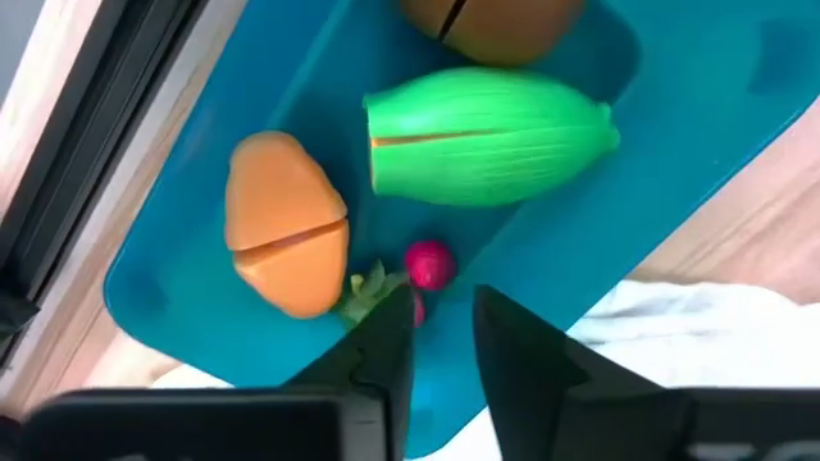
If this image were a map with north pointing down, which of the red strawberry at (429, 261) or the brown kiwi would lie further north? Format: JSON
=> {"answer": "the red strawberry"}
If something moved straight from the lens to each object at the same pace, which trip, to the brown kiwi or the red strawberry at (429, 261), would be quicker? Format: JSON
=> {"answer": "the brown kiwi"}
